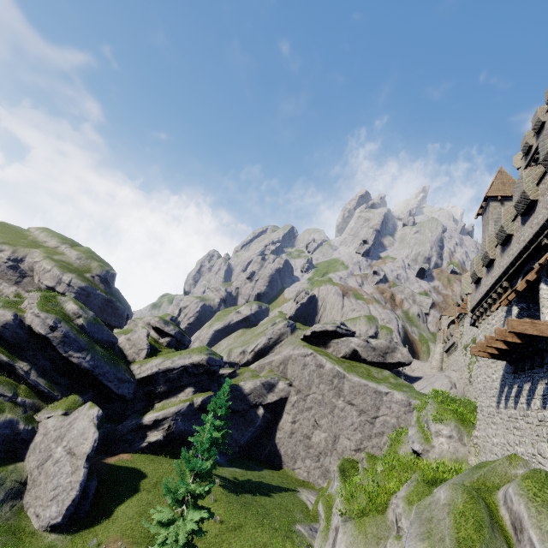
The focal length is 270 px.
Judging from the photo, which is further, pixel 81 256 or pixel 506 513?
pixel 81 256

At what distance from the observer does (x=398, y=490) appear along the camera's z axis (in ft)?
54.1

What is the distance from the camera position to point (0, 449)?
2530cm

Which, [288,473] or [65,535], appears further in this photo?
[288,473]

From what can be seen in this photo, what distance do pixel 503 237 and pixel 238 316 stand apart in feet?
221

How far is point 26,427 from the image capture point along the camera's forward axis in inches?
1047

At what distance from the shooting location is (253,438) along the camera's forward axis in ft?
141

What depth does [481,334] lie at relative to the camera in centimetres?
2064

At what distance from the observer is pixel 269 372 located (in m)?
48.2

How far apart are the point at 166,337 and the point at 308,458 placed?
28276 mm

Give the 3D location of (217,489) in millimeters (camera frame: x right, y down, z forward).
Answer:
(-5926, 22411, 28516)

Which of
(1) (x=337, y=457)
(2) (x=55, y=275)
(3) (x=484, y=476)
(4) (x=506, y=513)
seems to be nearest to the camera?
(4) (x=506, y=513)

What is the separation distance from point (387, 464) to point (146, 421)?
27673mm

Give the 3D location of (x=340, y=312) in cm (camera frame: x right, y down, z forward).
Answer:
(1753, 1006, 7238)

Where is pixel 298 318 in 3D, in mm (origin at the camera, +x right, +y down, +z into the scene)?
(6502, 11977, 73000)

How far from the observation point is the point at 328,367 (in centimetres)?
4272

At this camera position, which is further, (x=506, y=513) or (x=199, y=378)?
(x=199, y=378)

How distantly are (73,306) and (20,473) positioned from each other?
55.2ft

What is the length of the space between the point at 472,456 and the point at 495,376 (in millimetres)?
6423

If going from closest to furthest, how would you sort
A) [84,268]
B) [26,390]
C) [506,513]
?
[506,513], [26,390], [84,268]

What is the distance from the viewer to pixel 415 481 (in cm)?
1573

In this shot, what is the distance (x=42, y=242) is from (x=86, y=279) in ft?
52.6

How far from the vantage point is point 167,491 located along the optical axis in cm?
1764
